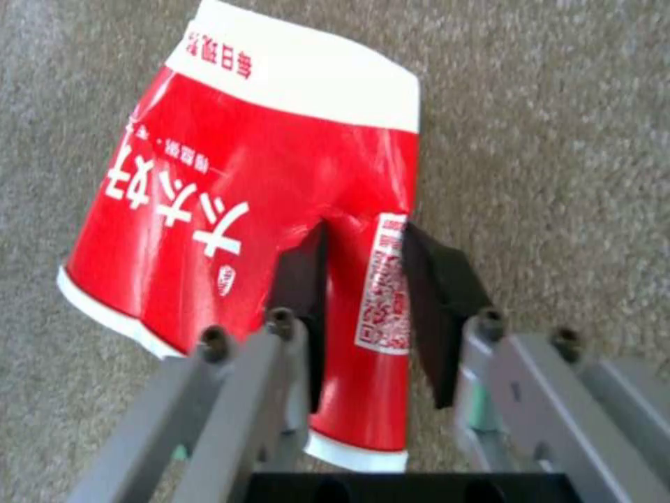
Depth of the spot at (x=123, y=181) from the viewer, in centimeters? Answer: 13.0 cm
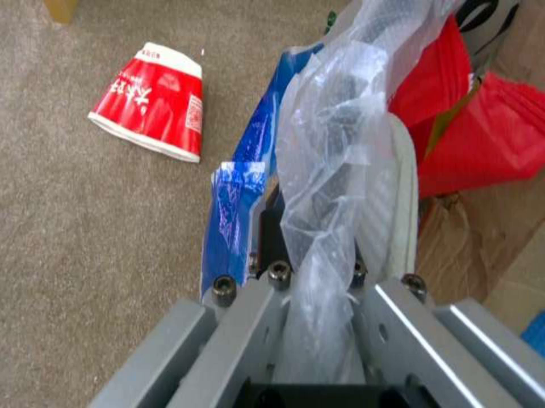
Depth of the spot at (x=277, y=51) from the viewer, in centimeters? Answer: 50.3 cm
